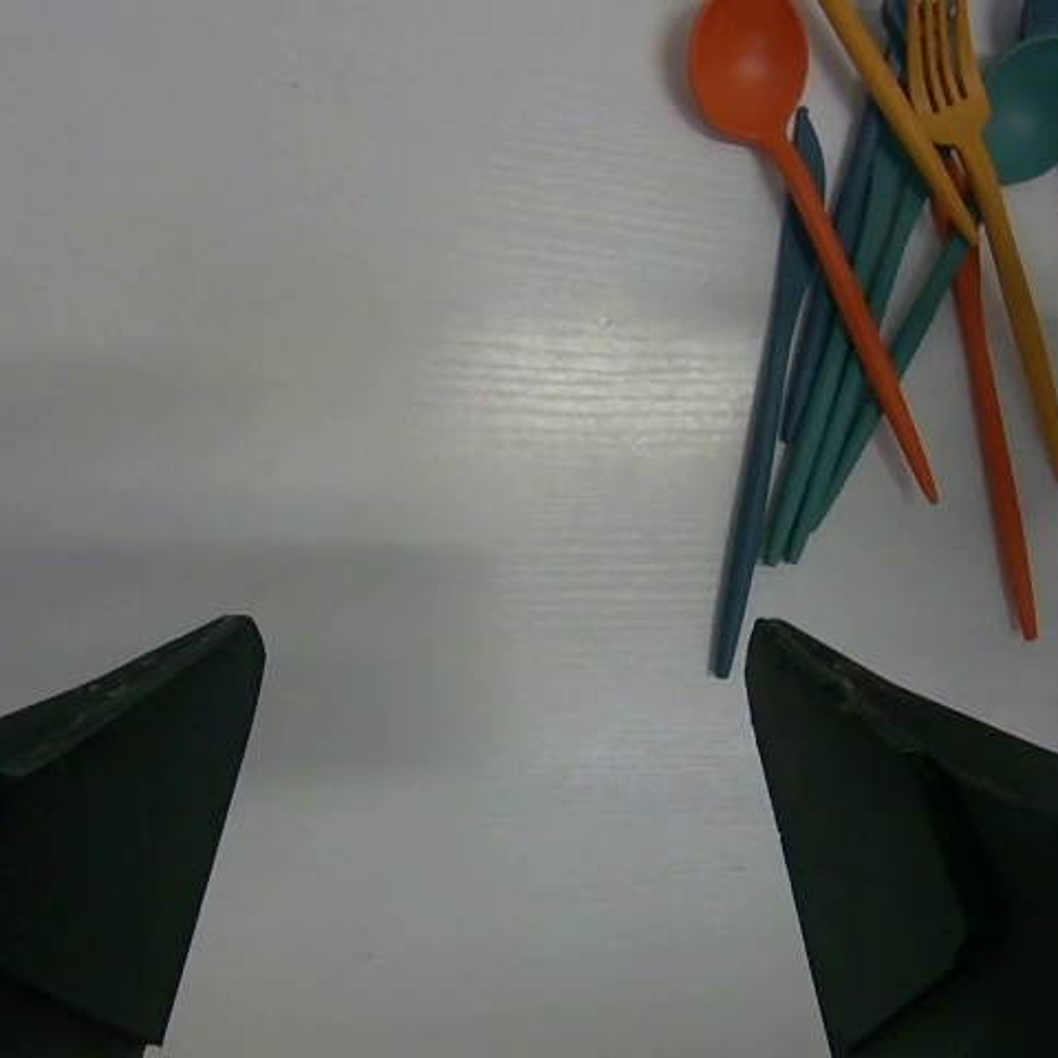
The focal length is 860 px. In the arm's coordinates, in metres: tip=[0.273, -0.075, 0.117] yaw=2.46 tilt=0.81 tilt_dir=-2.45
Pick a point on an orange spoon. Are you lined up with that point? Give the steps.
Orange spoon: at (792, 155)
Spot straight below the gripper: (433, 554)
Offset right in the image: about 0.112 m
Offset up in the image: about 0.124 m
Image right, in the arm's axes = (cos(yaw), sin(yaw)) = (cos(2.46), sin(2.46)) = (-0.777, 0.630)
Image up, in the arm's axes = (-sin(yaw), cos(yaw)) = (-0.630, -0.777)
Move = offset right * image right + offset up * image up = 0.112 * (-0.777, 0.630) + 0.124 * (-0.630, -0.777) = (-0.165, -0.026) m
Goal = tip + move = (0.273, -0.075) + (-0.165, -0.026) = (0.108, -0.101) m
Distance to move = sqrt((-0.165)^2 + (-0.026)^2) = 0.167 m
Lined up (within 0.02 m)? 0.167 >= 0.02, so no
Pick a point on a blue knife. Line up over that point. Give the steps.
Blue knife: at (759, 441)
Spot straight below the gripper: (433, 554)
Offset right in the image: about 0.107 m
Offset up in the image: about 0.035 m
Image right, in the arm's axes = (cos(yaw), sin(yaw)) = (cos(2.46), sin(2.46)) = (-0.777, 0.630)
Image up, in the arm's axes = (-sin(yaw), cos(yaw)) = (-0.630, -0.777)
Move = offset right * image right + offset up * image up = 0.107 * (-0.777, 0.630) + 0.035 * (-0.630, -0.777) = (-0.105, 0.040) m
Goal = tip + move = (0.273, -0.075) + (-0.105, 0.040) = (0.168, -0.035) m
Distance to move = sqrt((-0.105)^2 + 0.040^2) = 0.112 m
Lined up before moving (within 0.02 m)? 0.112 >= 0.02, so no
